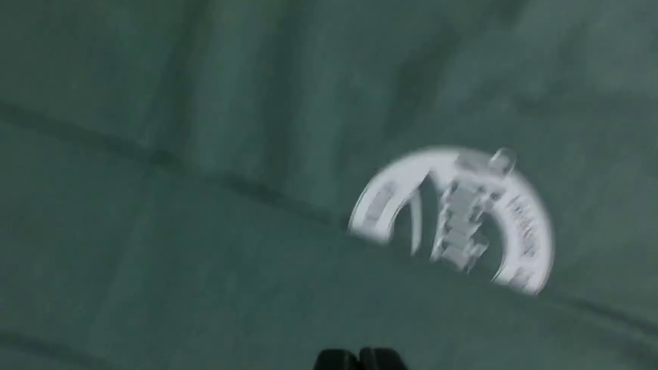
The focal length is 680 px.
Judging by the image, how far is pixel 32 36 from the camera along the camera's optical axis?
0.322 m

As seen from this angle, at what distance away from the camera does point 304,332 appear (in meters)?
0.284

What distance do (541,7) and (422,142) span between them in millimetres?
75

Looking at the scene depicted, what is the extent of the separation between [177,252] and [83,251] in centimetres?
4.4

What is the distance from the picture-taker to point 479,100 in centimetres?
28.9

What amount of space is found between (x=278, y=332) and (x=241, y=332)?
0.016m

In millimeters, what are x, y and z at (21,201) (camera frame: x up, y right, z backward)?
(-8, -139, -312)

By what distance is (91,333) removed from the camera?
0.298 m

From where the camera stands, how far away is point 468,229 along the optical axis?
28.1 cm

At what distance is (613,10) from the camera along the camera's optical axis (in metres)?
0.288

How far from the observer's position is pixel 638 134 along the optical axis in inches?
11.00

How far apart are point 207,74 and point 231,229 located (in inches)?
2.75

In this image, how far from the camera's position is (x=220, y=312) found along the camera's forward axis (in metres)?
0.289

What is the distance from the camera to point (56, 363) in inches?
11.78

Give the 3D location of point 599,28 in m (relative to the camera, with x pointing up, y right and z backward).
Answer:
(0.065, 0.112, -0.288)

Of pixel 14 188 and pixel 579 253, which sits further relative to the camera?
pixel 14 188

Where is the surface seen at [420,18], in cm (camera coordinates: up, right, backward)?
(7.1, 3.9, -29.8)

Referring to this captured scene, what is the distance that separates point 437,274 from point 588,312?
0.202 ft

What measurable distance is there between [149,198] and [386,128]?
10.8 cm
